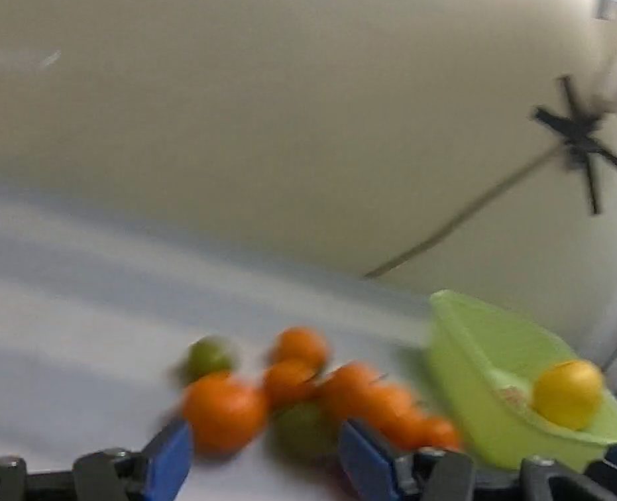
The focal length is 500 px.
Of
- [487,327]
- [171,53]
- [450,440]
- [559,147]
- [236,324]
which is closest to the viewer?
[450,440]

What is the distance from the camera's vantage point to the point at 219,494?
19.1 centimetres

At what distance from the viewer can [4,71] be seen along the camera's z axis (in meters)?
0.344

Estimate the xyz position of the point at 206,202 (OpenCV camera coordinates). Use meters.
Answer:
(-0.094, -0.045, 0.452)

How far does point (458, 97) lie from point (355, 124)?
0.113 m

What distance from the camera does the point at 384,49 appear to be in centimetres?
42.7

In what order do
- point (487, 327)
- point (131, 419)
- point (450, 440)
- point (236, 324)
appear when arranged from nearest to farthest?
point (131, 419) → point (450, 440) → point (236, 324) → point (487, 327)

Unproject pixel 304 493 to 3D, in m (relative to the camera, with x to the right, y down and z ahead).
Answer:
(-0.001, 0.113, 0.212)

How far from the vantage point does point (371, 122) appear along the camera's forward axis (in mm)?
458

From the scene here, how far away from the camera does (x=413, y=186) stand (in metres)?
0.501

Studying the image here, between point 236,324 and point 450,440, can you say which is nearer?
point 450,440

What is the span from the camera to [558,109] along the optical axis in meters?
0.498

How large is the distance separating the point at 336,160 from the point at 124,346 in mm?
284

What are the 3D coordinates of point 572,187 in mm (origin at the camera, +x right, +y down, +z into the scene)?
(330, -87, 555)

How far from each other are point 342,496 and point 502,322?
0.885 feet

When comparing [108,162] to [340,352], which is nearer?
[340,352]

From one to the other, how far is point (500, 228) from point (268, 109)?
304mm

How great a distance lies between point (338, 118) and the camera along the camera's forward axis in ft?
1.472

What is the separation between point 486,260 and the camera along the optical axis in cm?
57.1

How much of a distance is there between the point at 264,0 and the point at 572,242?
18.96 inches

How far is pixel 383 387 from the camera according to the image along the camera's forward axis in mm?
238

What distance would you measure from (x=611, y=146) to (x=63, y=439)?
2.122ft
